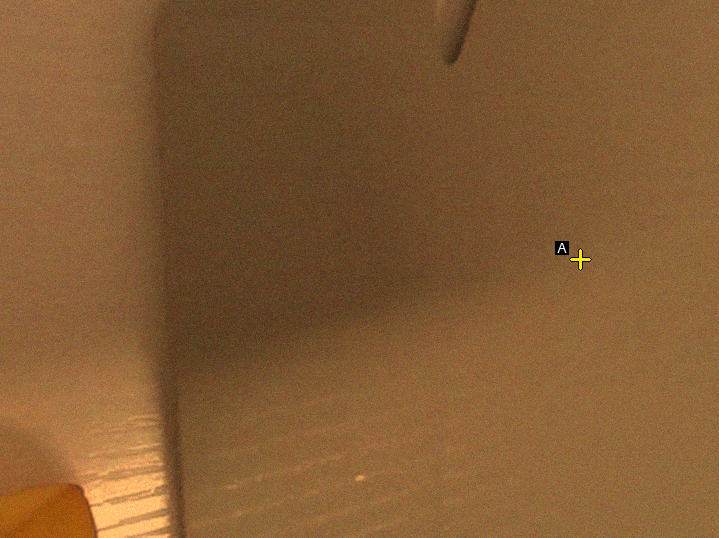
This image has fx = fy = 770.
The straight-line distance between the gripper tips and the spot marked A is 0.054 m.
